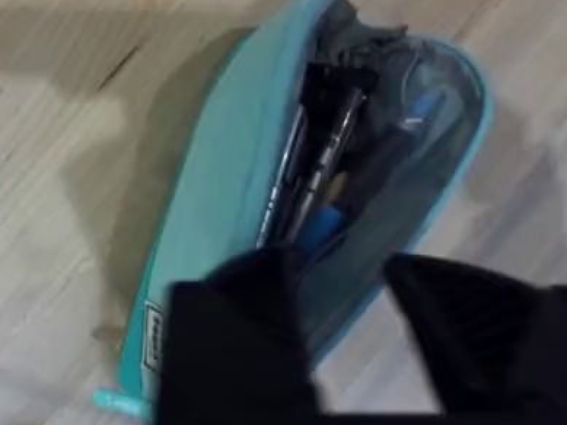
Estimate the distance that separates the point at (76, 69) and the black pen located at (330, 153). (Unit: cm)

It comes to 13.0cm.

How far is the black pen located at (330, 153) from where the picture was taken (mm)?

Around 257mm.

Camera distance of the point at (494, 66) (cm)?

Maybe 34.0cm.

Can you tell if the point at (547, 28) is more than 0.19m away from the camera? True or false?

true

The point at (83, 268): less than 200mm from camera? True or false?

false

